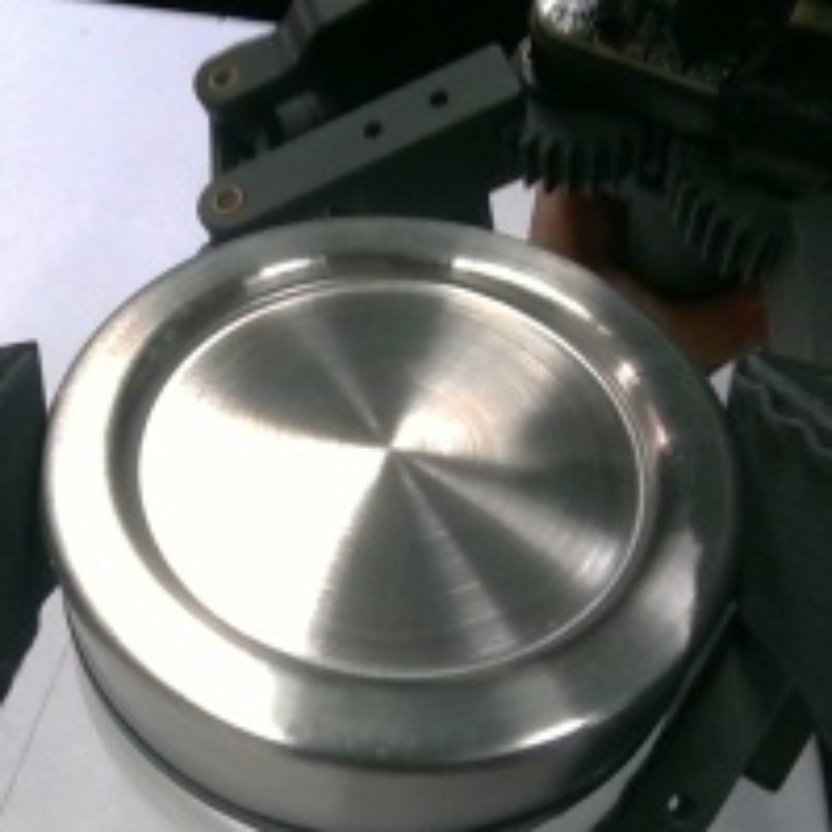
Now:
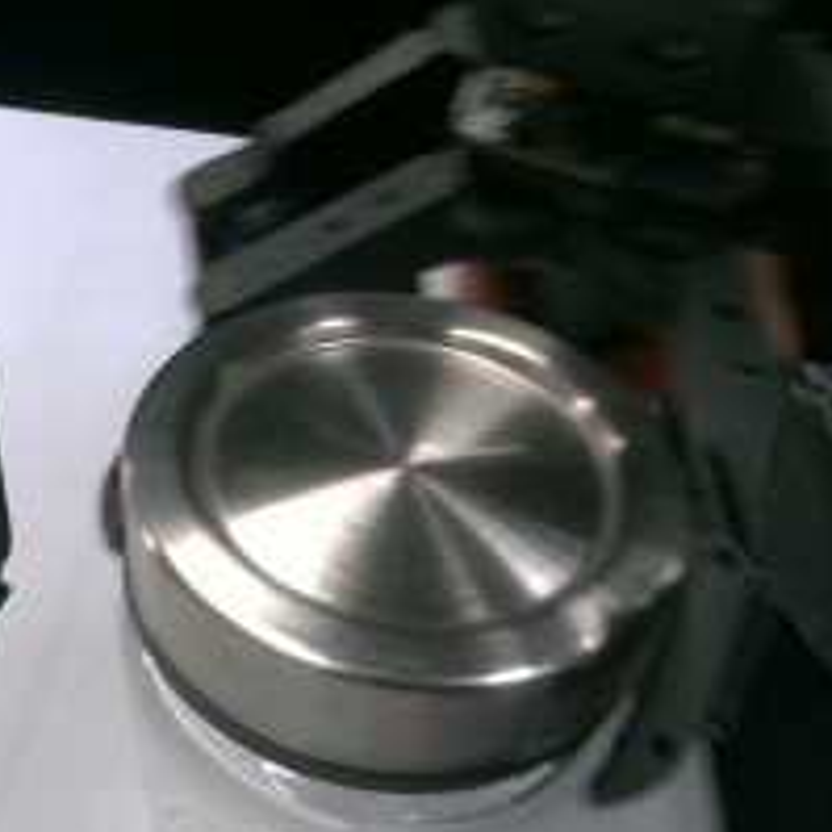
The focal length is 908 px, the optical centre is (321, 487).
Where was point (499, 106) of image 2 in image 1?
out of view
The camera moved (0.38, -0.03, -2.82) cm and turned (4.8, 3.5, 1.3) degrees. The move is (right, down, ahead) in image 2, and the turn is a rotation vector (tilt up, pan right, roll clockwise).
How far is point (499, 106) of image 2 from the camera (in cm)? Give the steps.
Same point in image 1: out of view, so can't triangulate
Estimated depth: about 15.0 cm
